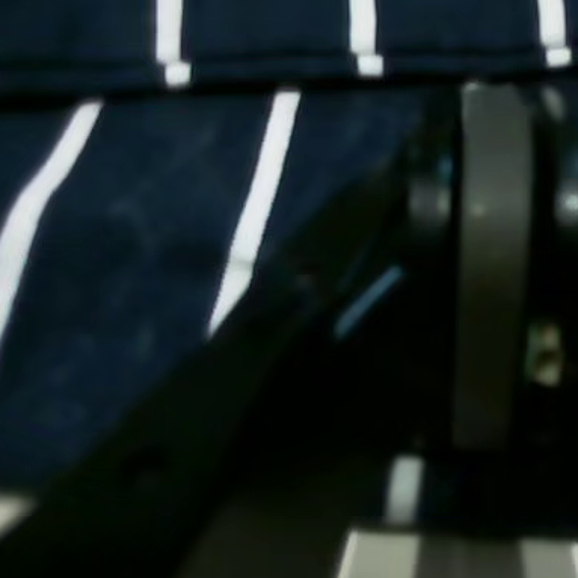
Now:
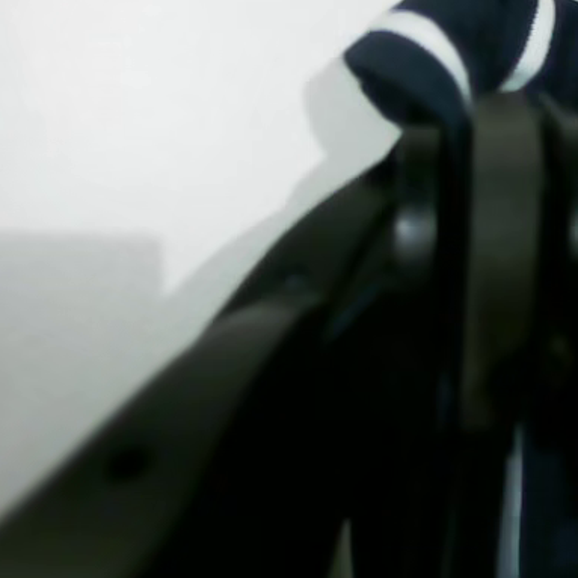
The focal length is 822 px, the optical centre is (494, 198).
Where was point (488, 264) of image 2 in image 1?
moved
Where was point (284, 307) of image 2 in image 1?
on the gripper
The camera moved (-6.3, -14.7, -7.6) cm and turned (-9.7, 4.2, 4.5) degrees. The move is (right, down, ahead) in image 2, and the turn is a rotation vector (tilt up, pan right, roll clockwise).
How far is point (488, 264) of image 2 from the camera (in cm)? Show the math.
In image 1: it moved, so can't triangulate
Estimated depth ≈ 9.9 cm
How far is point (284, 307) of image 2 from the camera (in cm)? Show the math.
In image 1: it moves with the camera, so can't triangulate
Estimated depth ≈ 8.4 cm
